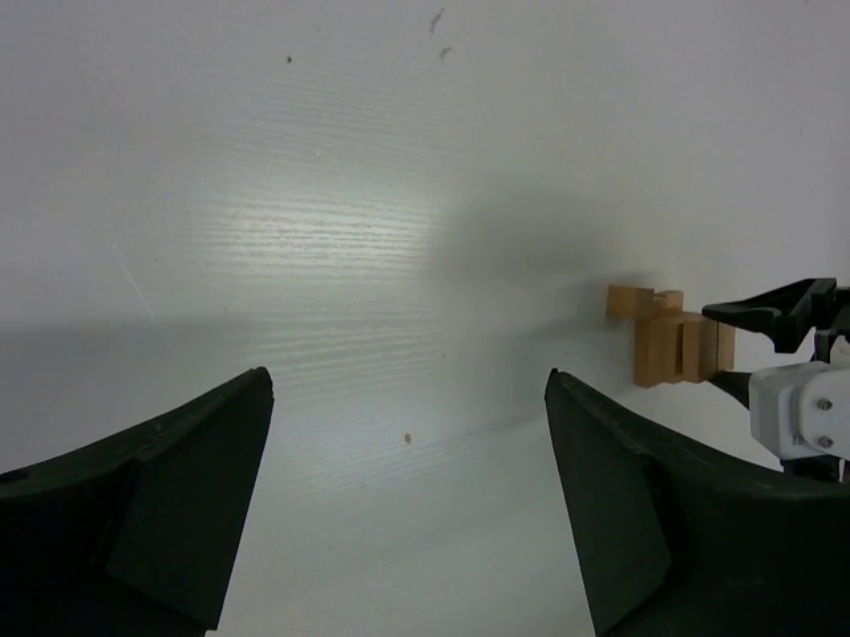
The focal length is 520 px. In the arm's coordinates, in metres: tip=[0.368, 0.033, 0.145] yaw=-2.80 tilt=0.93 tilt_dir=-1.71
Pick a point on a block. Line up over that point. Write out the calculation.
Block: pixel (630, 301)
Going straight down, the gripper lands at: (274, 337)
Error right in the picture ≈ 0.265 m
Error up in the picture ≈ 0.011 m
Picture right, in the arm's axes = (cos(yaw), sin(yaw)) = (cos(-2.80), sin(-2.80)) = (-0.942, -0.335)
Picture up, in the arm's axes = (-sin(yaw), cos(yaw)) = (0.335, -0.942)
Move = error right × picture right + error up × picture up = 0.265 × (-0.942, -0.335) + 0.011 × (0.335, -0.942) = (-0.246, -0.099) m
Target = tip + move = (0.368, 0.033) + (-0.246, -0.099) = (0.122, -0.066) m
Length of the move = √((-0.246)² + (-0.099)²) = 0.265 m
Already lined up (within 0.02 m)? 0.265 ≥ 0.02, so no
